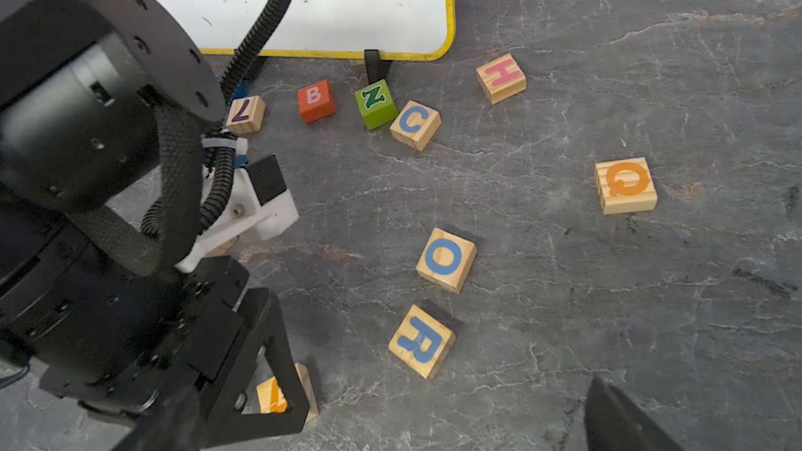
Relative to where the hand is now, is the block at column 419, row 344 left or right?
Right
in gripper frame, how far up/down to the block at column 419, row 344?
Down by 12.0 cm
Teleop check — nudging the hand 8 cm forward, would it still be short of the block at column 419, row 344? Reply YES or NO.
YES
